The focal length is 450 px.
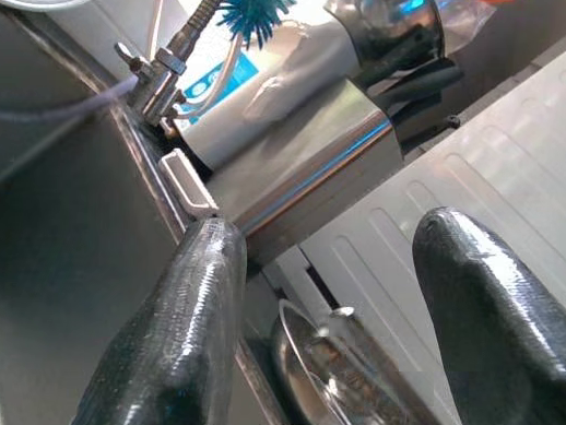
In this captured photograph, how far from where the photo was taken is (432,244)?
0.091 meters

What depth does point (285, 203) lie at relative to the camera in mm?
479

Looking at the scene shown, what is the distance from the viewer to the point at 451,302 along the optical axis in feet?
0.262

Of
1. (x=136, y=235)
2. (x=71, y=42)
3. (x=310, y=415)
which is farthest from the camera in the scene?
(x=71, y=42)

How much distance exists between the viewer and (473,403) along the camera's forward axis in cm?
7.2

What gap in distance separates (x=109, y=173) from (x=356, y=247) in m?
0.418

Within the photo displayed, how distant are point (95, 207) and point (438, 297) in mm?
399

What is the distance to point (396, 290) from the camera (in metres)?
0.676

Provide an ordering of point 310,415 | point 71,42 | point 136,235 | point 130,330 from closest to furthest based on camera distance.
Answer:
point 130,330 → point 310,415 → point 136,235 → point 71,42

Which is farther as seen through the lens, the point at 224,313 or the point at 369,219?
the point at 369,219

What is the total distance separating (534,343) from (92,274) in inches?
15.70

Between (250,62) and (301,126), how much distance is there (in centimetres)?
9.7

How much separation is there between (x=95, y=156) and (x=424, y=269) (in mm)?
422

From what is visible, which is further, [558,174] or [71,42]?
[558,174]

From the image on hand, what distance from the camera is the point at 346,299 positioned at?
69.3cm

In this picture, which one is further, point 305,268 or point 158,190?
point 305,268

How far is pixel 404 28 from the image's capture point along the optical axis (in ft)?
1.613

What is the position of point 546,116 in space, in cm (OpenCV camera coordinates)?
(43.0, -15.7, 69.3)

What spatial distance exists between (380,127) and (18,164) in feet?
1.288

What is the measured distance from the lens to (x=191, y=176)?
449 mm

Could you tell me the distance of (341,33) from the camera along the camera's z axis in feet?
1.631

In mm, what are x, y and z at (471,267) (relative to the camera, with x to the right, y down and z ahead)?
(32, 9, 74)

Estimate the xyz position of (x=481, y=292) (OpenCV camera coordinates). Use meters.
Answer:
(0.032, 0.013, 0.069)
